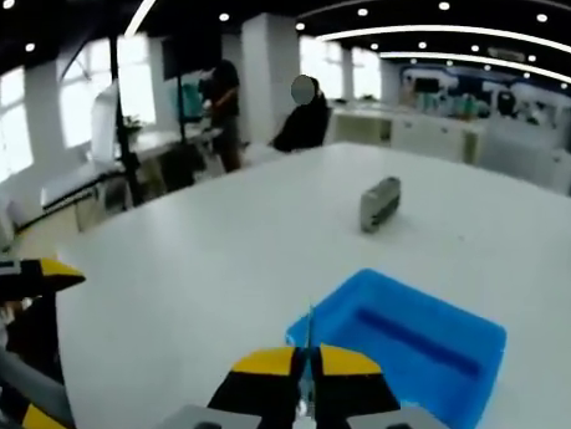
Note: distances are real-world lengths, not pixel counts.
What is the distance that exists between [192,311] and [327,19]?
501.8 centimetres

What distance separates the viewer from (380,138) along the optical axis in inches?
135.71

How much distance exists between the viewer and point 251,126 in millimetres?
4087

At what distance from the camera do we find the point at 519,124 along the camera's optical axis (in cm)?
94.1

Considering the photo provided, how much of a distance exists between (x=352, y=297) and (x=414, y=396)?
125 millimetres

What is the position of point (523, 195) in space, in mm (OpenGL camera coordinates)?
(672, 55, -523)

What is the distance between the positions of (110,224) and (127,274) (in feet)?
0.910

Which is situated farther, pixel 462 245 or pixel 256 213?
pixel 256 213

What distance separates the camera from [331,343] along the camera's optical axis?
24.6 cm

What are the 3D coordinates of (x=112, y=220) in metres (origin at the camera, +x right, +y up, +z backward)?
(-0.460, -0.016, -0.592)

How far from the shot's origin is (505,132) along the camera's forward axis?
100.4cm

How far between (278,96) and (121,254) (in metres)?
3.739

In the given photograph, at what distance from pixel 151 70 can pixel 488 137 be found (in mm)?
4375

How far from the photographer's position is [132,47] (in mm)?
2975

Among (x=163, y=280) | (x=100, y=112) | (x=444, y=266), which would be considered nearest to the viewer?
(x=444, y=266)

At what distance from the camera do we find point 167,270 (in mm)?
388

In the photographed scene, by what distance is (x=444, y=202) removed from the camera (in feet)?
1.716

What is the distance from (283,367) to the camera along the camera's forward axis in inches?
3.21

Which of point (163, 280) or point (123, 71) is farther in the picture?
point (123, 71)

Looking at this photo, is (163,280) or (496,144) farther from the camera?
(496,144)

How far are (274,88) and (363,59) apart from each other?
2881mm

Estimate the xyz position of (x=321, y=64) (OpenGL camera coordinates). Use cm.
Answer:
(69.4, 310.9, -477.5)

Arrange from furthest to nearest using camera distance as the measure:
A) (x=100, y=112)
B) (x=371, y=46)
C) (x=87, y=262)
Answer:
(x=371, y=46)
(x=100, y=112)
(x=87, y=262)
